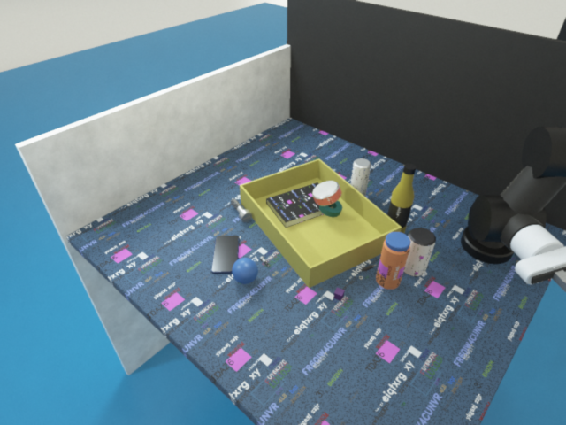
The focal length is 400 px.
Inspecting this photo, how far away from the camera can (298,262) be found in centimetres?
104.6

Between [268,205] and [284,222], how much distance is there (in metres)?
0.106

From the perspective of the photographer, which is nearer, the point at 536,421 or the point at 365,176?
the point at 365,176

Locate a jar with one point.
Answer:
(393, 259)

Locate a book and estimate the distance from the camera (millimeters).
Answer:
(294, 205), 1259 millimeters

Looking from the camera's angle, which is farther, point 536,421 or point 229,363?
point 536,421

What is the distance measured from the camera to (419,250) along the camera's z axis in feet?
3.301

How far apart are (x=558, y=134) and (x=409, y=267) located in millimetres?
452

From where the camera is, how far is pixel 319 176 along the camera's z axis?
139.9 centimetres

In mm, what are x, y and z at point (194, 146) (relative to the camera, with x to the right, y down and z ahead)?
(-312, -231, 1417)

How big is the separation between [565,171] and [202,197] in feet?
3.217

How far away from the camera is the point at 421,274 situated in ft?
3.494

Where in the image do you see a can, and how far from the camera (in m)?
(361, 175), 1.249 m

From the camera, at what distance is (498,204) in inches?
34.38

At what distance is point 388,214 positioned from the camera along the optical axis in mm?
1159

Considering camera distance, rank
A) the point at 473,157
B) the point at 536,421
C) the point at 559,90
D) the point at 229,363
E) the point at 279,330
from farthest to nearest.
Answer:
the point at 536,421 → the point at 473,157 → the point at 559,90 → the point at 279,330 → the point at 229,363

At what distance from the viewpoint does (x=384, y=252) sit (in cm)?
97.7

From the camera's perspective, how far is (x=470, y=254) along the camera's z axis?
1.126 meters

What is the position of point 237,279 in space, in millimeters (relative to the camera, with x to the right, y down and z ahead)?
(-115, 168, 1019)

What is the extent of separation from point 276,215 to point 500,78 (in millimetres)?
746
